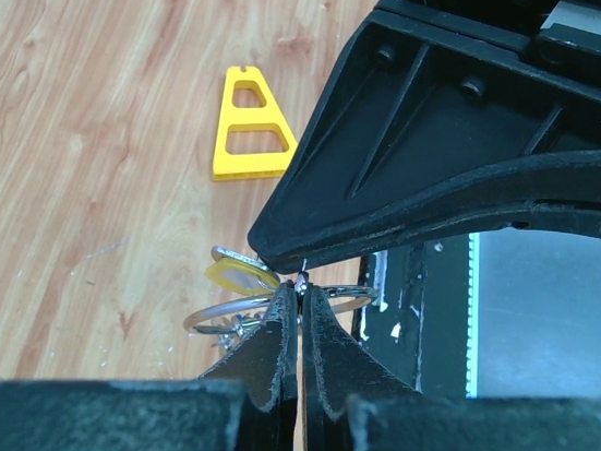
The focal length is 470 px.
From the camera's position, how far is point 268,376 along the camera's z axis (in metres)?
0.079

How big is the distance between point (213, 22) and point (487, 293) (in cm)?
42.7

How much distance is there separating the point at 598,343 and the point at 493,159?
0.509 metres

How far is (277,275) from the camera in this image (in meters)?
0.163

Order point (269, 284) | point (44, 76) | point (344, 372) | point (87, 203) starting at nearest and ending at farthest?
point (344, 372)
point (269, 284)
point (87, 203)
point (44, 76)

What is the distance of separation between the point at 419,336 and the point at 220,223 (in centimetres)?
22.5

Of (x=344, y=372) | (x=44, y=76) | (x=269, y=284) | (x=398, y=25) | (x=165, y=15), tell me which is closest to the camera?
(x=344, y=372)

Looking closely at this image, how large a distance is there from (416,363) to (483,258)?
0.485 ft

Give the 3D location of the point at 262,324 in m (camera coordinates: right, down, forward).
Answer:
(-0.009, 0.023, 0.108)

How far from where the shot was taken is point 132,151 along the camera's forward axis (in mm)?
458

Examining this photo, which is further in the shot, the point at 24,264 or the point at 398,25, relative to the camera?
the point at 24,264

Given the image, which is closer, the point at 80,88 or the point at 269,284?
the point at 269,284

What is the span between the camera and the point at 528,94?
4.69 inches

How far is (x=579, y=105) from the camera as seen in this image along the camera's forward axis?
111 mm

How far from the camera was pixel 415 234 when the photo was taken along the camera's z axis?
14.4 centimetres

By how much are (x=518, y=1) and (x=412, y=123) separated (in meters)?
0.042

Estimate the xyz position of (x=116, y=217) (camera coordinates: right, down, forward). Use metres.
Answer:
(-0.168, -0.007, 0.431)

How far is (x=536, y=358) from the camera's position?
0.493 meters

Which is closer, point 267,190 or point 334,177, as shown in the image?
point 334,177

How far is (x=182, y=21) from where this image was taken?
0.526 metres

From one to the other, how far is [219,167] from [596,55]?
38.8cm

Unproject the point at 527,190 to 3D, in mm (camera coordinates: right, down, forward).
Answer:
(58, -9, 120)

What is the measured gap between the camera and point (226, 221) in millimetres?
458
